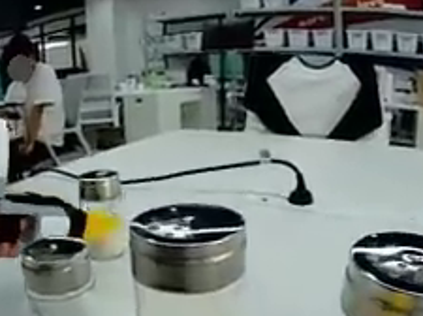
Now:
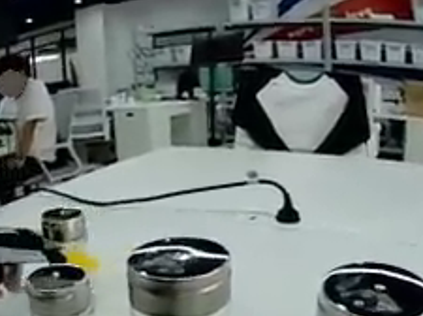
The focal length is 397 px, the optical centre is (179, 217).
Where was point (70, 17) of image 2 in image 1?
[80, 4]
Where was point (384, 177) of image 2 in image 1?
[398, 162]
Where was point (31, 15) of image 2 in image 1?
[40, 2]
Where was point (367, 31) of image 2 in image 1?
[379, 20]
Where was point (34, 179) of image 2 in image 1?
[42, 164]
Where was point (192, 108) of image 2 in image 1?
[203, 95]
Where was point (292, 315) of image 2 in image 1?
[306, 299]
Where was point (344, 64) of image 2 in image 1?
[356, 54]
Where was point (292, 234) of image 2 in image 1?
[304, 216]
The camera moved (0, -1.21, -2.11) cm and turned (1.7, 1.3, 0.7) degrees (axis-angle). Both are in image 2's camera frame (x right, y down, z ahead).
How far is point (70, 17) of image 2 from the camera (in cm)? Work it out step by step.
Match in image 1: (80, 4)
Lens distortion: too large to triangulate
Depth: about 580.8 cm
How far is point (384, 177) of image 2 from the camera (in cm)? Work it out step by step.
Match in image 1: (398, 162)
Lens distortion: too large to triangulate
Depth: about 80.6 cm
